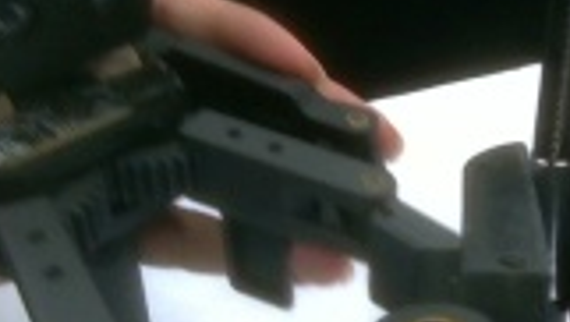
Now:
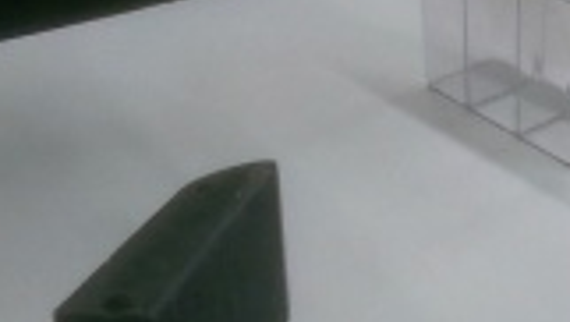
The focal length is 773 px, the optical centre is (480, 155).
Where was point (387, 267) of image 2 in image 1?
out of view
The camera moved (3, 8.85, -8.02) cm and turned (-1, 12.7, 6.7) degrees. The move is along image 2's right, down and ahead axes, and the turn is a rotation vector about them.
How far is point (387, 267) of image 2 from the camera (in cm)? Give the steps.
Match in image 1: out of view, so can't triangulate
Depth by eye ~ 31.9 cm
